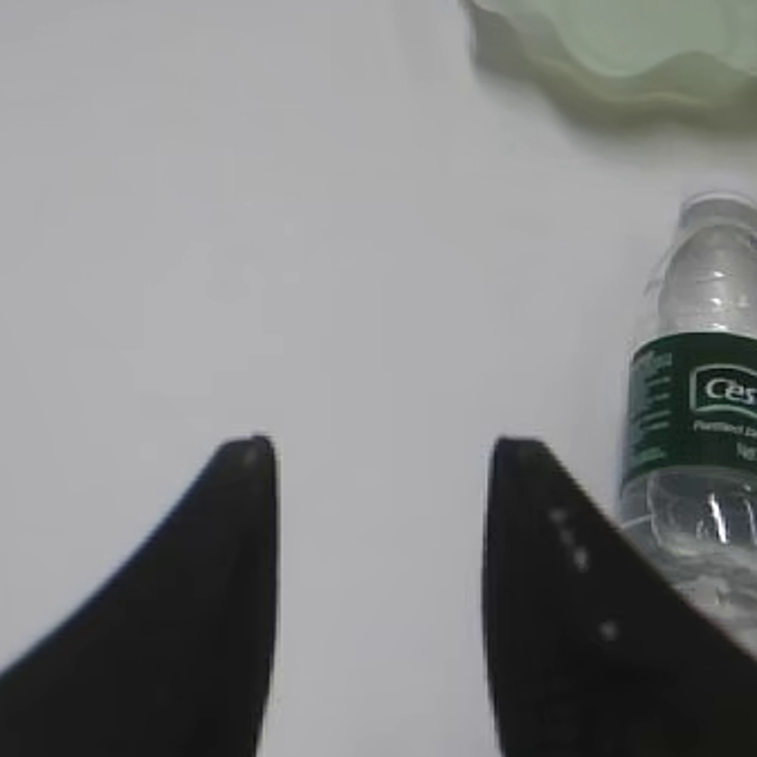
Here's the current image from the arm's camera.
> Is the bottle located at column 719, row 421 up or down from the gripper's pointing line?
down
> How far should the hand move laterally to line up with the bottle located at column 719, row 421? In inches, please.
4in right
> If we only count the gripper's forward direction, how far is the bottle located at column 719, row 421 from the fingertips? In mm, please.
201mm
